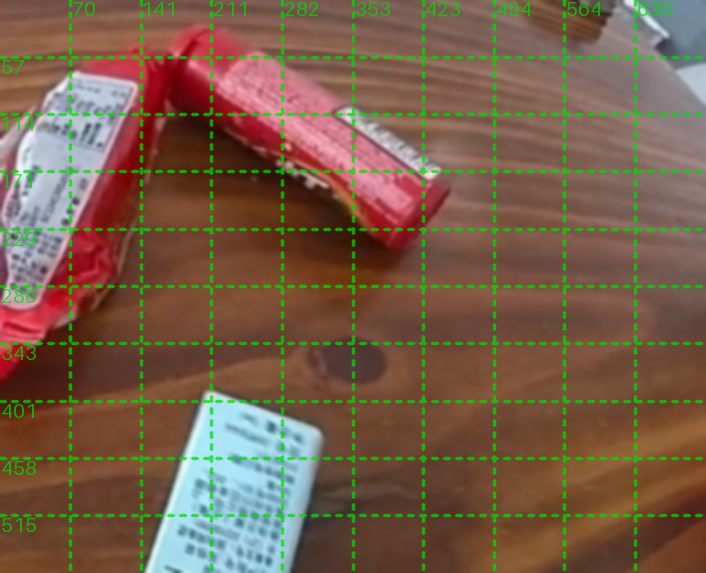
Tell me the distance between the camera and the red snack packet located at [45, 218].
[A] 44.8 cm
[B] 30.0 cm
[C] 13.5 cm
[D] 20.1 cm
[C] 13.5 cm
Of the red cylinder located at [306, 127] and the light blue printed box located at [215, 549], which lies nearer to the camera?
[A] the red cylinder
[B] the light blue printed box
[B] the light blue printed box
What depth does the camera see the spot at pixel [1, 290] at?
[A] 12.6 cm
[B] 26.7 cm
[A] 12.6 cm
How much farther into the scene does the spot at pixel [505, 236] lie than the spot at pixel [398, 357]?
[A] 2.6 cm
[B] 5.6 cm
[B] 5.6 cm
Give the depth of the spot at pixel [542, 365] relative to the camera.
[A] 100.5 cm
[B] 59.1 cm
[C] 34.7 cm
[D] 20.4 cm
[D] 20.4 cm
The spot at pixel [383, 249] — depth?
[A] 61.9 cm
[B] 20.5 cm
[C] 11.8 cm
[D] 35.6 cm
[B] 20.5 cm
